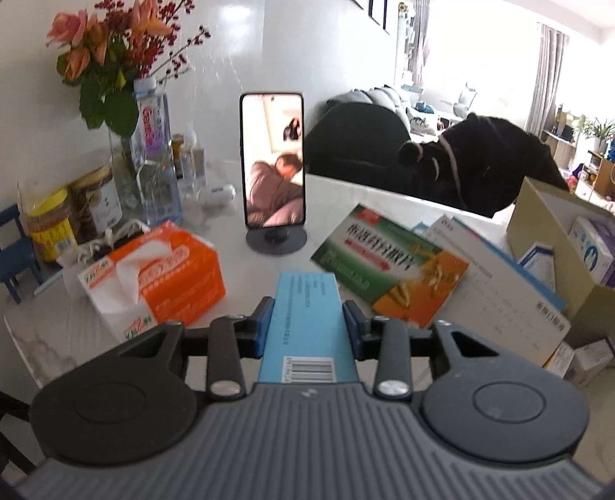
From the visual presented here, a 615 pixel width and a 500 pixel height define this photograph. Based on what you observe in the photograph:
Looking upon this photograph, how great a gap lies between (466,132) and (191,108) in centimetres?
87.0

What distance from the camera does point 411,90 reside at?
3.303 meters

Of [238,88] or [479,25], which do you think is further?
[479,25]

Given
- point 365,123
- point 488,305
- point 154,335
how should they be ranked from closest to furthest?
point 154,335 → point 488,305 → point 365,123

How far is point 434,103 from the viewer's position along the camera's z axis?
3.739 metres

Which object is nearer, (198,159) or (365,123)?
(198,159)

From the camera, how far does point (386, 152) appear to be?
3.469 ft

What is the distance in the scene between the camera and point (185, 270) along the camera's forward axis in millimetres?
238

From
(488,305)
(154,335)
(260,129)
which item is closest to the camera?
(154,335)

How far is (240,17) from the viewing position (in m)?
0.570

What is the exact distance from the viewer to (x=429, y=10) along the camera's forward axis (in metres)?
2.988

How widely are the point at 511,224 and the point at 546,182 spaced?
24.94 inches

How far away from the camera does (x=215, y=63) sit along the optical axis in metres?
0.567

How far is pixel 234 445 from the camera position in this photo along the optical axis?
43 millimetres

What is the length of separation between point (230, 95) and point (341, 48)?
98.9cm

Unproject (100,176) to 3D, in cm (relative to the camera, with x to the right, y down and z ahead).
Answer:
(-30.2, -9.1, 32.7)

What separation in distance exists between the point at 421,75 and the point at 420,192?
3846 millimetres

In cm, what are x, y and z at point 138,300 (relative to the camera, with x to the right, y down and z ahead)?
(-13.7, 4.9, 19.7)

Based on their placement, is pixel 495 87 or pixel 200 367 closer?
pixel 200 367

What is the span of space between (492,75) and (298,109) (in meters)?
4.597

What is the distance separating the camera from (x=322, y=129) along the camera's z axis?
1.075 m

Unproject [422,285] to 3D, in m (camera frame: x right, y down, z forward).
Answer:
(0.097, 0.039, 0.231)

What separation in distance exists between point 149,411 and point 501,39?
16.303 ft
